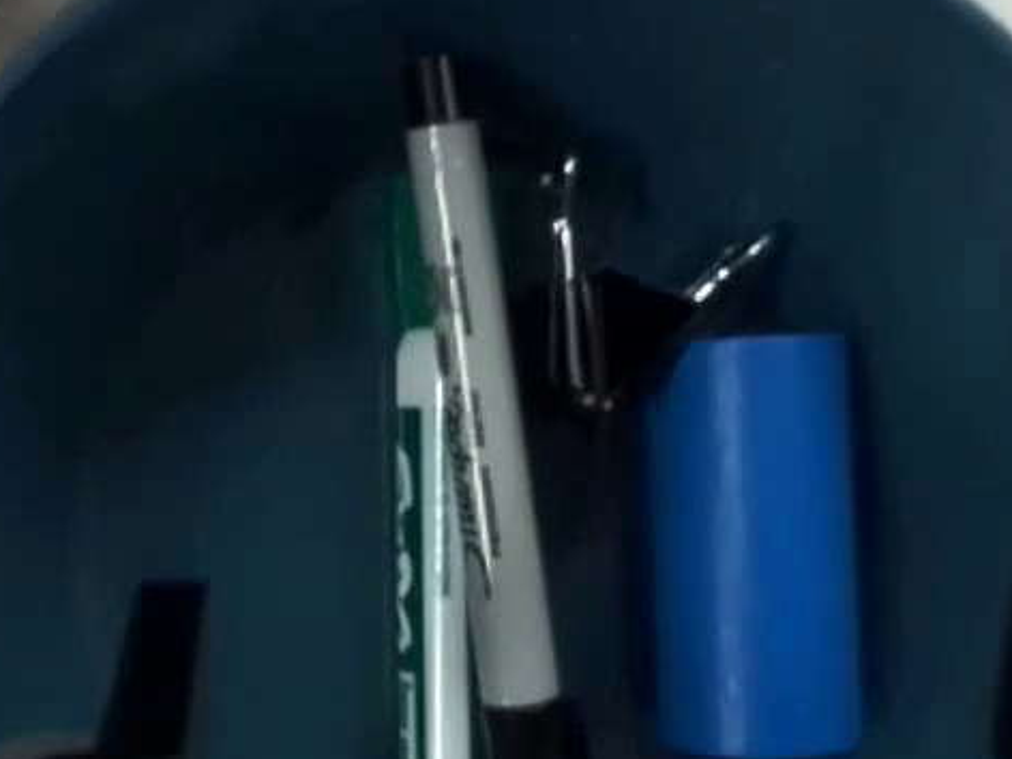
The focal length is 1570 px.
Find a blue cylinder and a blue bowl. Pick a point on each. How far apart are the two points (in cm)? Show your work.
Blue cylinder: at (747, 421), depth ≈ 20.4 cm
Blue bowl: at (99, 425), depth ≈ 22.1 cm
Offset in the image plane ≈ 8.6 cm
Depth offset = 22.1 - 20.4 = 1.7 cm
Straight-line distance = √(offset in the image plane² + depth offset²) = √(8.6² + 1.7²) = 8.8 cm
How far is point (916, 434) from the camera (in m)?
0.218
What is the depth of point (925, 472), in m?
0.218
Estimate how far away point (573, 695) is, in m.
0.219
